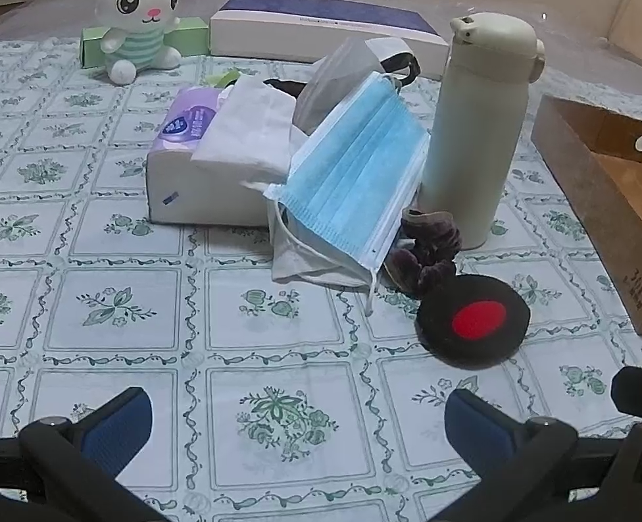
Work out how far the tissue pack at pixel <208, 168> is from the camera's viewpoint. Use mm. Answer in a sentence.
=> The tissue pack at pixel <208, 168> is at a depth of 313 mm.
Work out how far the white bunny plush at pixel <139, 13> is from the camera's viewpoint. Use mm. Answer in a sentence.
=> The white bunny plush at pixel <139, 13> is at a depth of 517 mm.
Work out how far the green box at pixel <188, 36> is from the camera's viewpoint. Use mm. Answer in a sentence.
=> The green box at pixel <188, 36> is at a depth of 641 mm.
Work out how far the dark purple scrunchie at pixel <425, 250> is from the camera's viewpoint. Use mm. Answer in a sentence.
=> The dark purple scrunchie at pixel <425, 250> is at a depth of 333 mm.
Work out how far the tall cream flask at pixel <481, 122> is from the camera's viewpoint. Use mm. Answer in a sentence.
=> The tall cream flask at pixel <481, 122> is at a depth of 320 mm.
